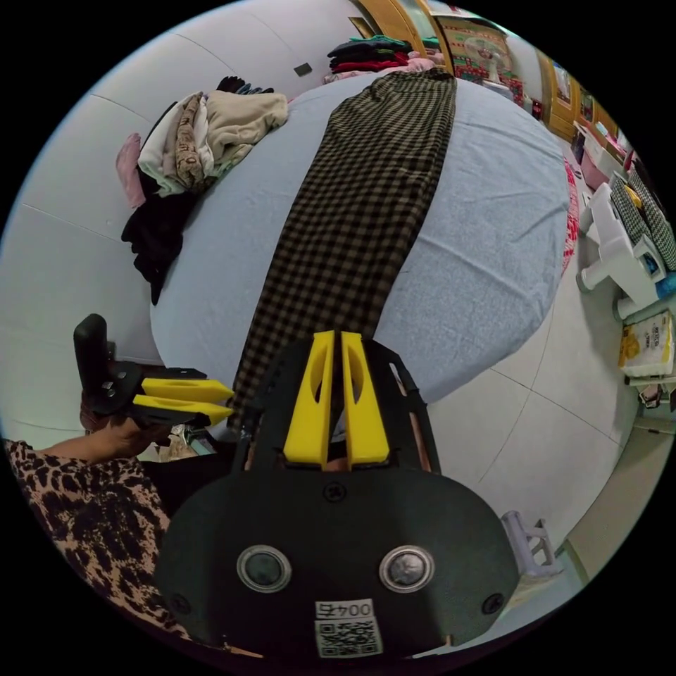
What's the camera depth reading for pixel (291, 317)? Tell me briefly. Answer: Maybe 0.306 m.
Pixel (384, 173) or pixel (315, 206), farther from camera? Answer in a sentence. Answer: Pixel (315, 206) sits farther back.
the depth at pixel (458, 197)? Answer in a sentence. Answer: The depth is 0.220 m.
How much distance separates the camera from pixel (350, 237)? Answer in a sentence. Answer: It's roughly 0.274 m from the lens.
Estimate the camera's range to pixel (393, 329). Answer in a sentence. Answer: It's about 0.241 m away.
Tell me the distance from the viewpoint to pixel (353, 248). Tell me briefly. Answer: Maybe 0.271 m.
